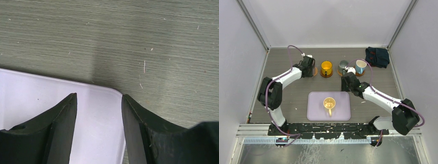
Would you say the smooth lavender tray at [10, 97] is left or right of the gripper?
left

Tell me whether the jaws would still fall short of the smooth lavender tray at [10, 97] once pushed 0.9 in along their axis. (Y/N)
Y

